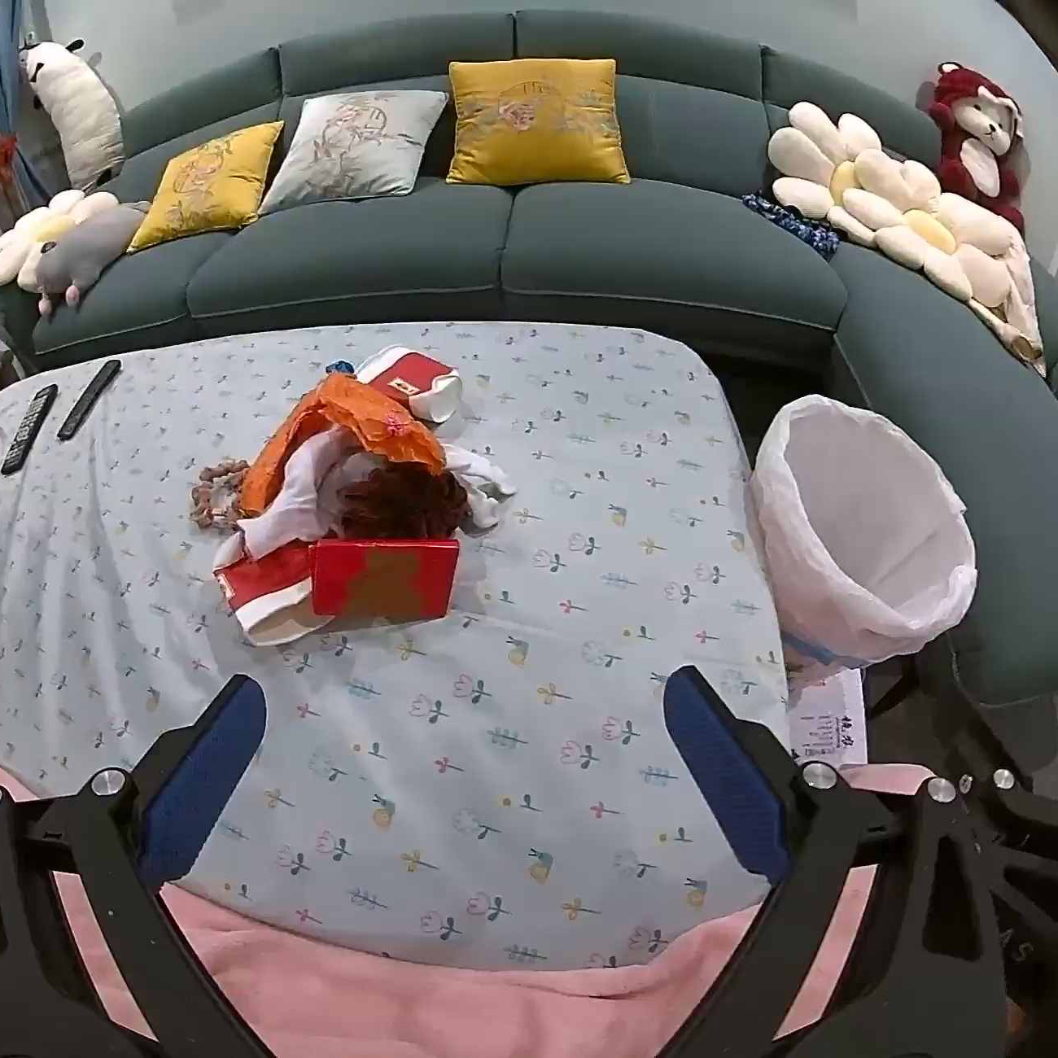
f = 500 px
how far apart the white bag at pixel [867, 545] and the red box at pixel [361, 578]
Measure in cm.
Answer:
55.6
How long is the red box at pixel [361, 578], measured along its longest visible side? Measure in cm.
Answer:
9.2
